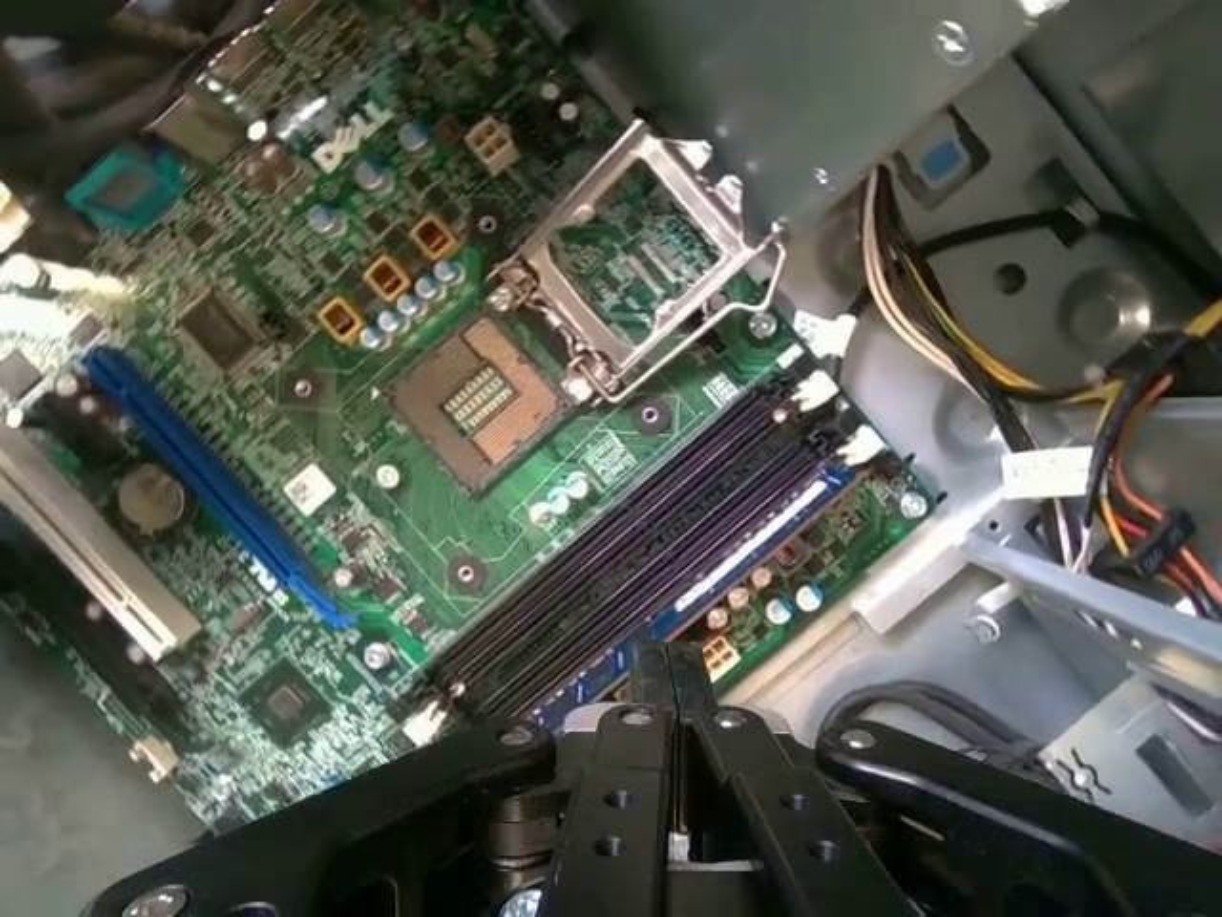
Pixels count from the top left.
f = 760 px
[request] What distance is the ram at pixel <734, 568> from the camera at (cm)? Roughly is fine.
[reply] 20 cm.
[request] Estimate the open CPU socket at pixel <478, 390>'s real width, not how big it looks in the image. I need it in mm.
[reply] 40 mm.
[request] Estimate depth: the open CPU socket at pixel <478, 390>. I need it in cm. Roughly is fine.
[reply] 23 cm.
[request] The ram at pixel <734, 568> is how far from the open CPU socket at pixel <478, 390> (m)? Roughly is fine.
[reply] 0.09 m.
